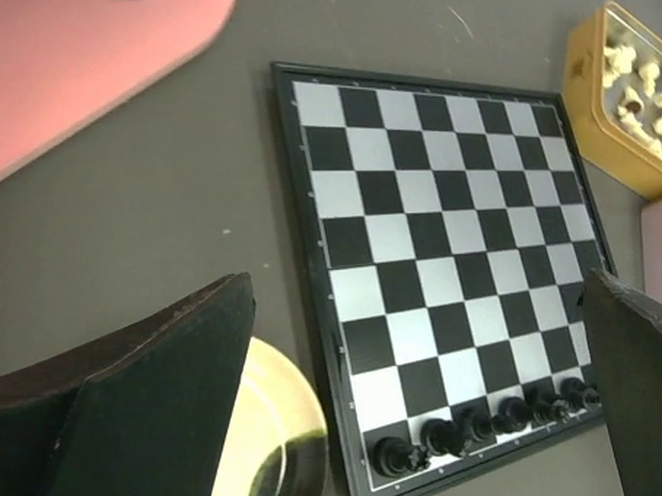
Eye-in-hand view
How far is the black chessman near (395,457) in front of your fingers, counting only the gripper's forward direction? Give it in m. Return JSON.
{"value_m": 0.031}
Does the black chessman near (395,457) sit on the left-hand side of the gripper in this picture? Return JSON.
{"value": true}
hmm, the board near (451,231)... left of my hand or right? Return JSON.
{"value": "right"}
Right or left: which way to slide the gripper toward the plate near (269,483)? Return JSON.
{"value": "left"}
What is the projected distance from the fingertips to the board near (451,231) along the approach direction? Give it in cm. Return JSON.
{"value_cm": 20.0}
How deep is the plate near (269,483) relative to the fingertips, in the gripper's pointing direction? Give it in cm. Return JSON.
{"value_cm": 1.1}
